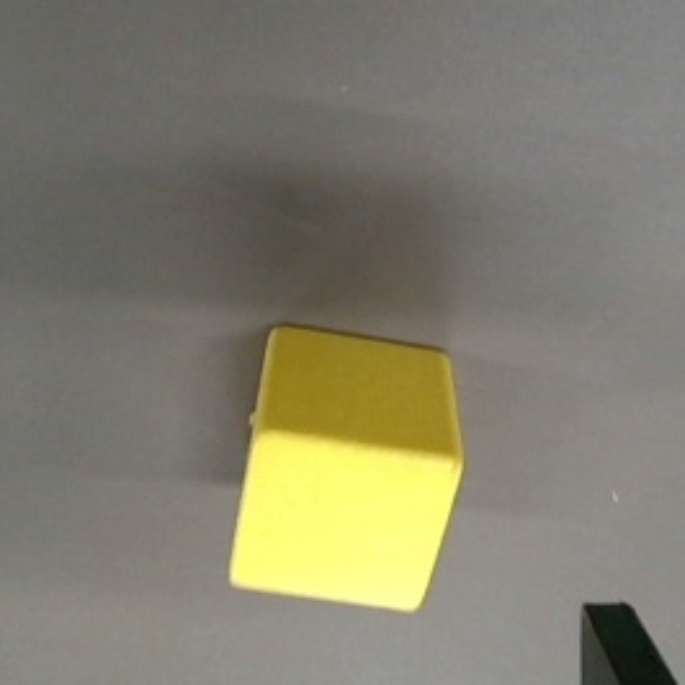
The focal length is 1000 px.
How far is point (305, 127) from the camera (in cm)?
24.5
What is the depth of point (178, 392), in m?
0.282
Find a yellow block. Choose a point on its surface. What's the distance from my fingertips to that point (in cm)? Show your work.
Where the fingertips would meet: at (288, 624), depth ≈ 16.4 cm
Yellow block: at (356, 439), depth ≈ 23.3 cm
Forward = object depth − fingertip depth = 23.3 − 16.4 = 6.9 cm
Right of the fingertips ≈ 1.1 cm
Down from the fingertips ≈ -1.8 cm
Distance = √(forward² + right² + down²) = √(6.9² + 1.1² + (-1.8)²) = 7.2 cm
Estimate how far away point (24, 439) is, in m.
0.290
